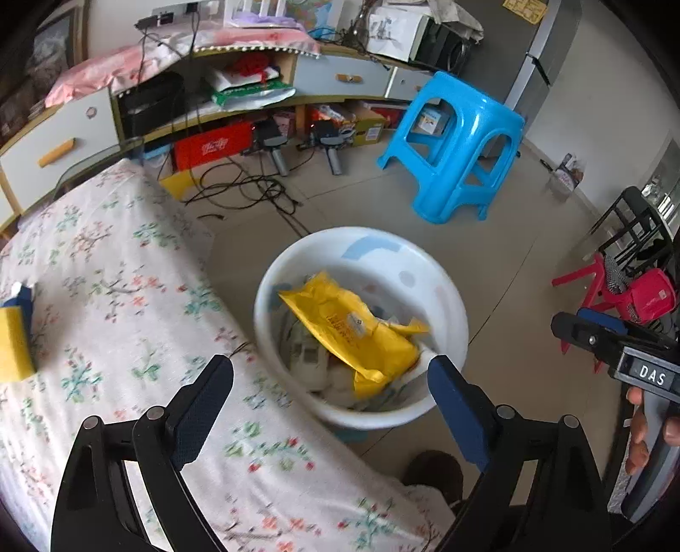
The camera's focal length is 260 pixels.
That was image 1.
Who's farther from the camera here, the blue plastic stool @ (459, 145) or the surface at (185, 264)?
the blue plastic stool @ (459, 145)
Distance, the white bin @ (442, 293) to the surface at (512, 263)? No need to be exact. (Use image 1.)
82 cm
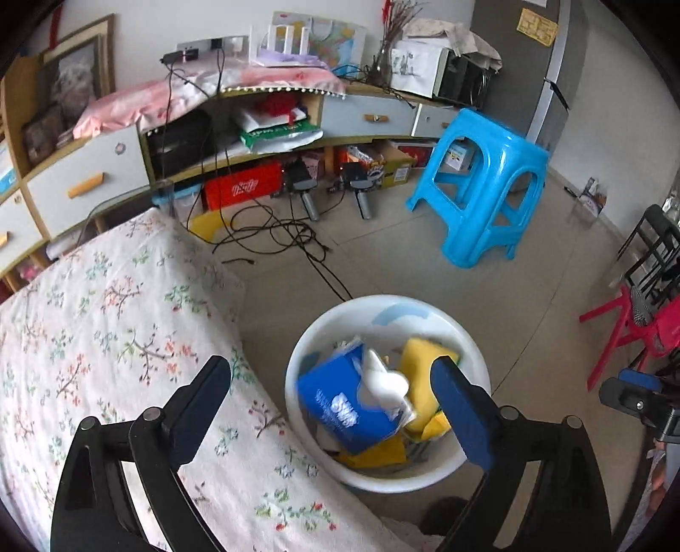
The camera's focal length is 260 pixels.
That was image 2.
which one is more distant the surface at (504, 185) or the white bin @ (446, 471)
the surface at (504, 185)
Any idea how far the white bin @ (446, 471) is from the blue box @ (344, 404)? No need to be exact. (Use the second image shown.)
11 cm
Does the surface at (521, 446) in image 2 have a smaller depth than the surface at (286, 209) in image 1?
yes
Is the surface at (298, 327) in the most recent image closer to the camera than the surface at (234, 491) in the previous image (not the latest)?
no
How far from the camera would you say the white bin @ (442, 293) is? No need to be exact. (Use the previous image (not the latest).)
23 cm
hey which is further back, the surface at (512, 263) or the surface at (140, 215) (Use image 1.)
the surface at (512, 263)
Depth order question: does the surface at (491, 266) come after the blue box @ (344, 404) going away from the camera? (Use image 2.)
yes
